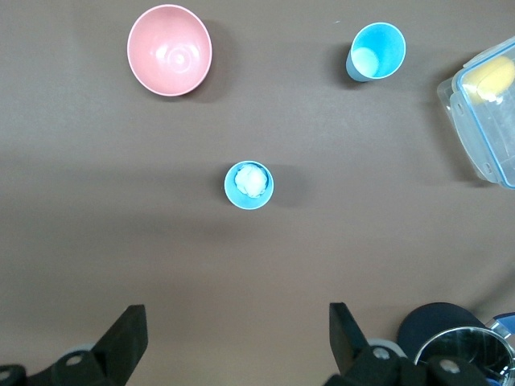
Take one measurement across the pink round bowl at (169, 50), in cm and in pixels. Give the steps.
True size ≈ 13.5 cm
Edges: (127, 50), (212, 50)
Apparent size = 212 - 127 = 85 px
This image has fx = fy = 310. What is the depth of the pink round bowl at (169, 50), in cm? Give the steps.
Distance = focal length · true size / apparent size = 310 · 13.5 / 85 = 49.2 cm
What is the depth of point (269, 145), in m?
0.548
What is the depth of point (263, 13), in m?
0.510
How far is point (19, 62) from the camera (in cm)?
54.5
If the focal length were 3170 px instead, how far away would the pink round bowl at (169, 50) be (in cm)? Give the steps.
Distance = focal length · true size / apparent size = 3170 · 13.5 / 85 = 503.5 cm
